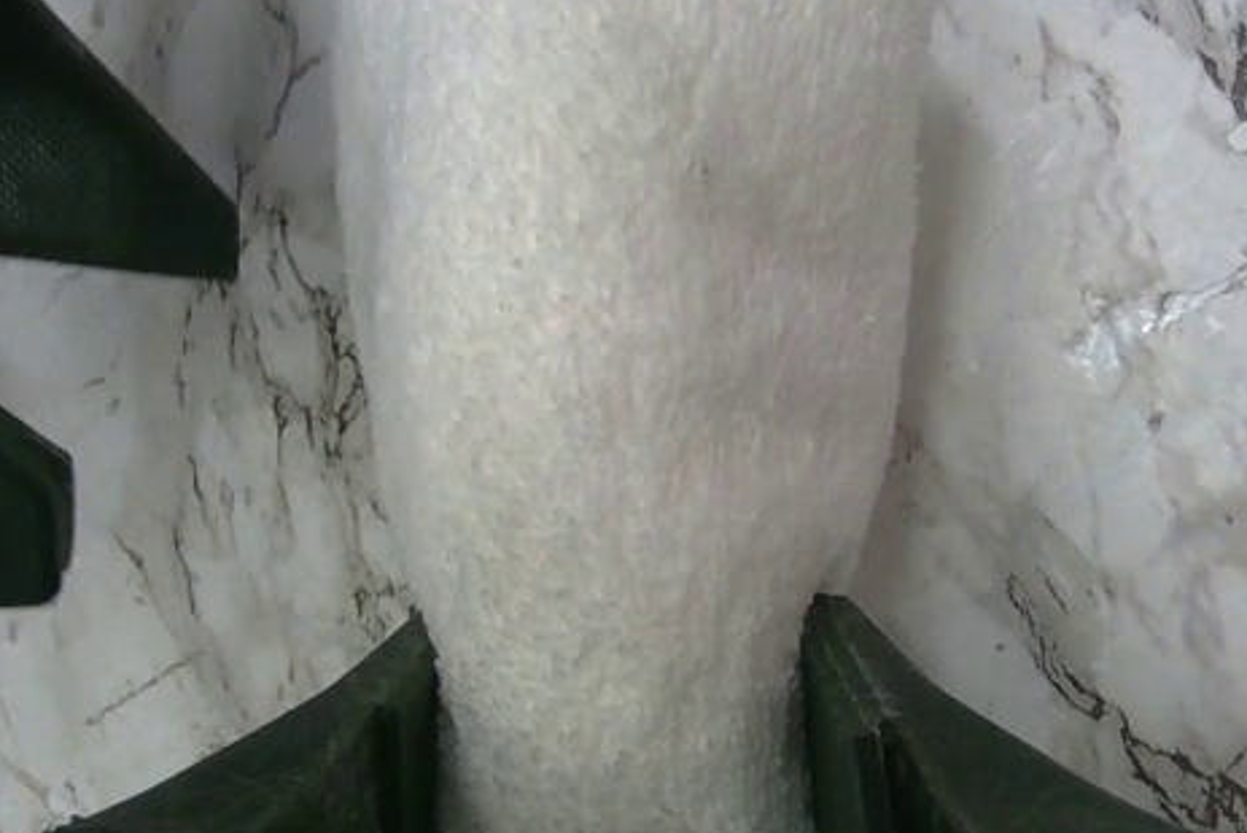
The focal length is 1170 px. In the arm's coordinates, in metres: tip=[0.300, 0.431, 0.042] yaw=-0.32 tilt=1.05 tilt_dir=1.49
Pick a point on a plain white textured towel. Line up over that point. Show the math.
Plain white textured towel: at (634, 25)
Where the gripper would land: (714, 615)
Error right in the picture ≈ 0.017 m, ignoring height (the point only appears left of the landing spot because of the viewpoint)
Error up in the picture ≈ 0.058 m
Picture right, in the arm's axes = (cos(yaw), sin(yaw)) = (cos(-0.32), sin(-0.32)) = (0.949, -0.315)
Picture up, in the arm's axes = (-sin(yaw), cos(yaw)) = (0.315, 0.949)
Move = error right * picture right + error up * picture up = 0.017 * (0.949, -0.315) + 0.058 * (0.315, 0.949) = (0.034, 0.050) m
Target = tip + move = (0.300, 0.431) + (0.034, 0.050) = (0.334, 0.481) m
Length of the move = sqrt(0.034^2 + 0.050^2) = 0.060 m
Lined up before the move (within 0.02 m)? 0.060 >= 0.02, so no
